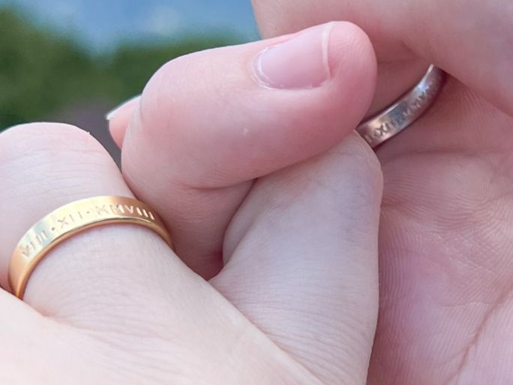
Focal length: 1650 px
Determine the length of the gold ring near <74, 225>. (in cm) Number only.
1.8
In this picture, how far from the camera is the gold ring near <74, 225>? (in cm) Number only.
20.1
